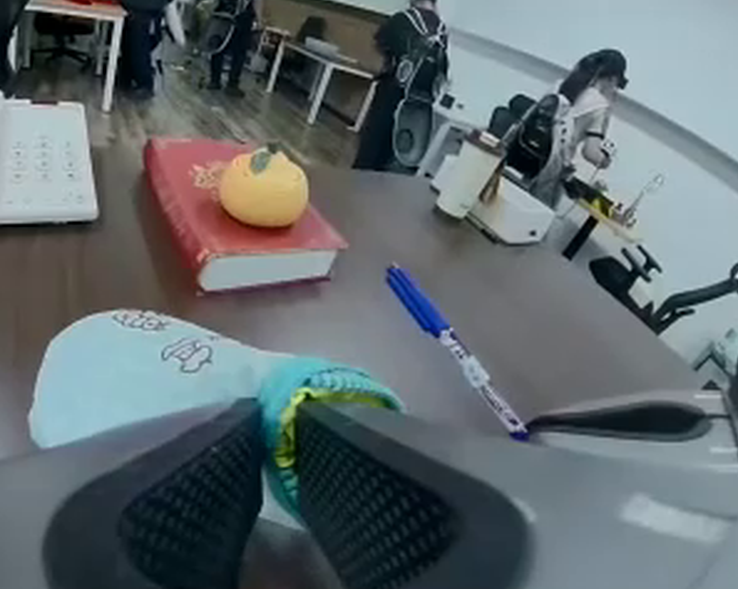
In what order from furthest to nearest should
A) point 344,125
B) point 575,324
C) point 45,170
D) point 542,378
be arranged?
point 344,125
point 575,324
point 542,378
point 45,170

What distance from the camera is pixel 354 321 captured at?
41.2cm

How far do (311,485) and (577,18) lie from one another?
11.274 feet

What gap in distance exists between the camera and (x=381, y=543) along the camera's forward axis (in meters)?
0.089

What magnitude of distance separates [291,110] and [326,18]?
1375 mm

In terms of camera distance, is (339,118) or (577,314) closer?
(577,314)

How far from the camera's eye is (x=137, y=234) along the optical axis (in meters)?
0.347

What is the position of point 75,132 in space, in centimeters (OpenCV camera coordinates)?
(-35.3, -18.9, 33.4)

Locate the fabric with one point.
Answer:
(147, 364)

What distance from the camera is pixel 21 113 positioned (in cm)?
29.0

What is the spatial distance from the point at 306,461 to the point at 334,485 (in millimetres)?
13

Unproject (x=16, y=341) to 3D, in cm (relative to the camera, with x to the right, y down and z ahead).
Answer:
(-25.5, 4.9, 20.4)

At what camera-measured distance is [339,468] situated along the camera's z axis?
0.101m

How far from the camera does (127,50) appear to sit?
2.120 meters

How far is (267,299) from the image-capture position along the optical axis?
37.5 centimetres

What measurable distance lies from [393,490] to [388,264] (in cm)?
46.6

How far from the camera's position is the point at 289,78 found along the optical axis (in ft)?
14.157
